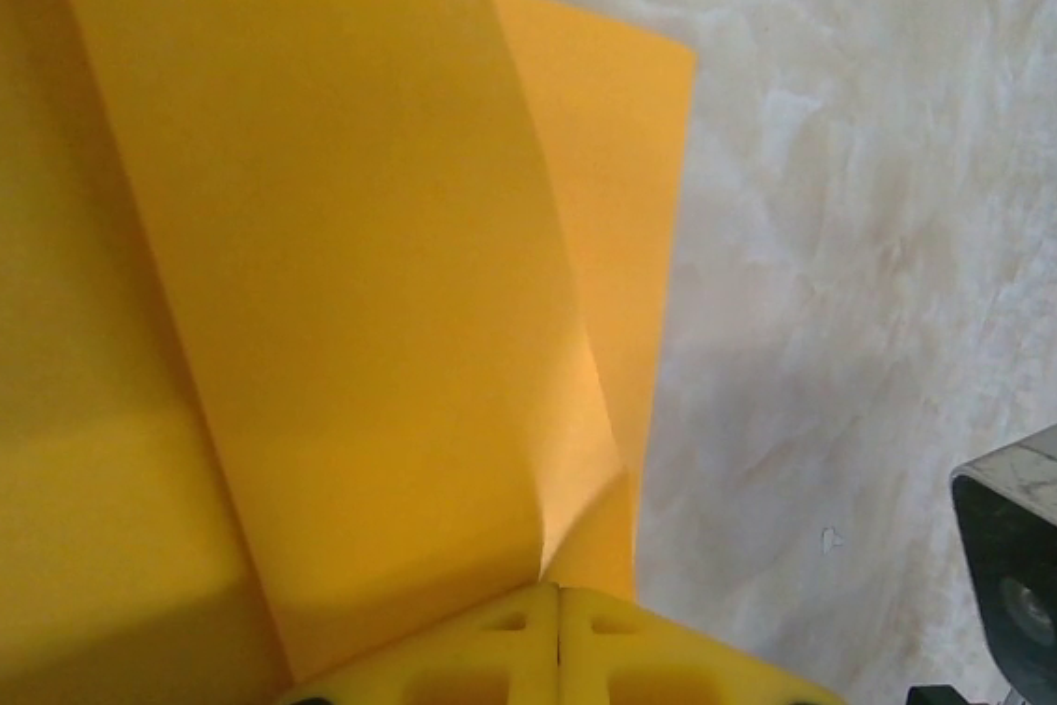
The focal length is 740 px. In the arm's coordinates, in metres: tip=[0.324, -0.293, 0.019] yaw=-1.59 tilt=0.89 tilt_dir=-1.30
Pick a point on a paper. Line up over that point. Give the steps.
Paper: at (342, 276)
Where the gripper would land: (536, 613)
Error right in the image ~ -0.027 m
Error up in the image ~ 0.047 m
Image right, in the arm's axes = (cos(yaw), sin(yaw)) = (cos(-1.59), sin(-1.59)) = (-0.019, -1.000)
Image up, in the arm's axes = (-sin(yaw), cos(yaw)) = (1.000, -0.019)
Move = error right * image right + error up * image up = -0.027 * (-0.019, -1.000) + 0.047 * (1.000, -0.019) = (0.048, 0.026) m
New position = tip + move = (0.324, -0.293) + (0.048, 0.026) = (0.372, -0.267) m
Length of the move = sqrt(0.048**2 + 0.026**2) = 0.055 m
Lined up before the move (within 0.02 m)? 0.055 >= 0.02, so no
